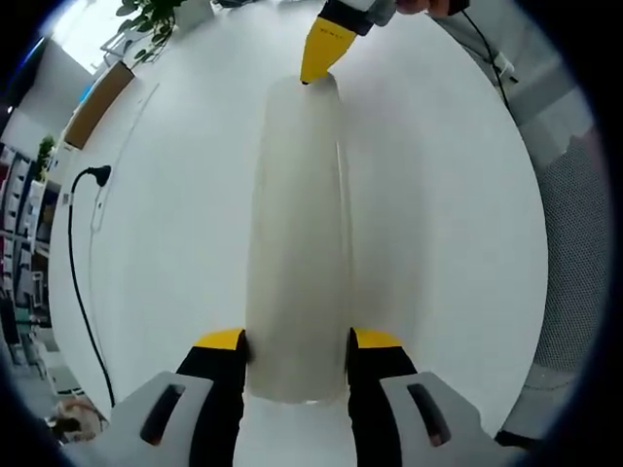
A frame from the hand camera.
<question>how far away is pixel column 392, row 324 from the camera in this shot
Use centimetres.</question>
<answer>11.9 cm or so.</answer>
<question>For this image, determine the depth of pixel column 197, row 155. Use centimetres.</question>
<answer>Somewhere near 17.0 cm.</answer>
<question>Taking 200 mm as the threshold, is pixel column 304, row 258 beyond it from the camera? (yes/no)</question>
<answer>No.</answer>
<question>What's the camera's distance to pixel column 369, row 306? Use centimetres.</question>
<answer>It's roughly 12.3 cm from the lens.</answer>
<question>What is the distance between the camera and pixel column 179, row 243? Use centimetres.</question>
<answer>Somewhere near 15.5 cm.</answer>
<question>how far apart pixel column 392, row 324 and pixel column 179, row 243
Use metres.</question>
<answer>Just about 0.178 m.</answer>
